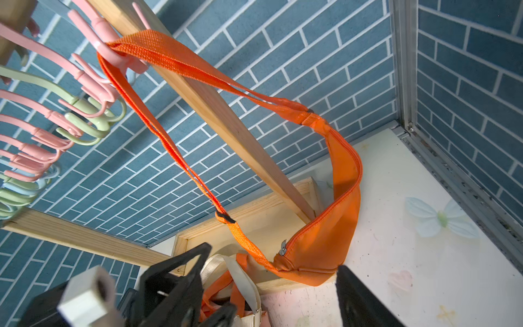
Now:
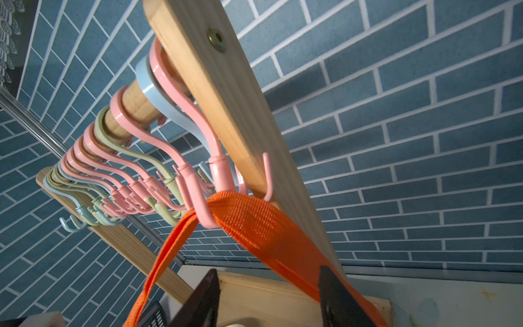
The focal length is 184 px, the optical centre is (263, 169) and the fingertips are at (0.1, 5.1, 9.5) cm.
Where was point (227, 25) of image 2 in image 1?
out of view
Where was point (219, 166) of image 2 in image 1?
[101, 26]
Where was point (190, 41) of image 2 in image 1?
out of view
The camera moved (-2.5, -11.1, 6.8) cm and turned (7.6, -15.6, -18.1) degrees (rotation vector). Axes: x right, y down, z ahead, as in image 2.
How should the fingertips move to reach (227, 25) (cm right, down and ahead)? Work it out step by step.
Same point in image 1: out of view, so can't triangulate
Depth ≈ 11.4 cm
Right of the camera ≈ -2.3 cm
Down from the camera ≈ -8.3 cm
From the fingertips = (right, down, depth) − fingertips = (-2.3, -8.3, 11.4) − (0.1, 5.1, 9.5) = (-2.4, -13.4, 1.9) cm
If I closed now, would that point be between the fingertips? no
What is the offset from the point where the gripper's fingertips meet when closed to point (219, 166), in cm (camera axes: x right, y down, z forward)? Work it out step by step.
Same point in image 1: (101, 26)
Lens distortion: small, but non-square pixels can throw off triangulation
Depth ≈ 11.4 cm
Right of the camera = (x − centre x) × depth / focal length = (219 − 263) × 11.4 / 184 = -2.7 cm
Down from the camera = (y − centre y) × depth / focal length = (166 − 169) × 11.4 / 184 = -0.2 cm
From the fingertips = (right, down, depth) − fingertips = (-2.7, -0.2, 11.4) − (0.1, 5.1, 9.5) = (-2.8, -5.3, 1.9) cm
If I closed now, would that point be between the fingertips? no
